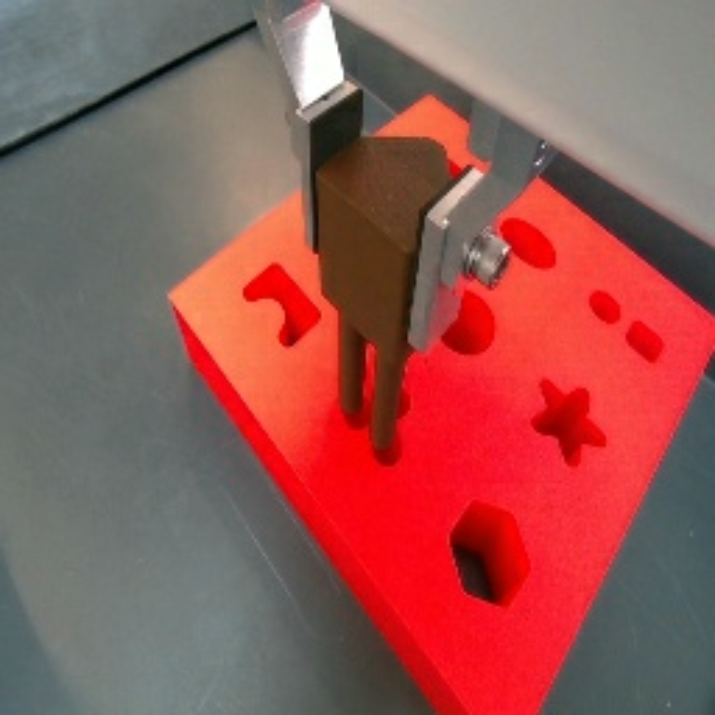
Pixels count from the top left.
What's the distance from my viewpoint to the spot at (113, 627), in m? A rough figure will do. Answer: Looks like 0.21 m.
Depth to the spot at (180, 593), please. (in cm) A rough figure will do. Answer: 22 cm, roughly.
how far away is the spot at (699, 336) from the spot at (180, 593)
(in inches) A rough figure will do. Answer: Roughly 12 in.
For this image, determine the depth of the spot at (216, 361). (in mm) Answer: The camera is 225 mm from the spot at (216, 361).
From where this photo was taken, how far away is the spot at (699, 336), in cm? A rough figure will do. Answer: Close to 25 cm.
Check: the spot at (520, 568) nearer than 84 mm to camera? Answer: no
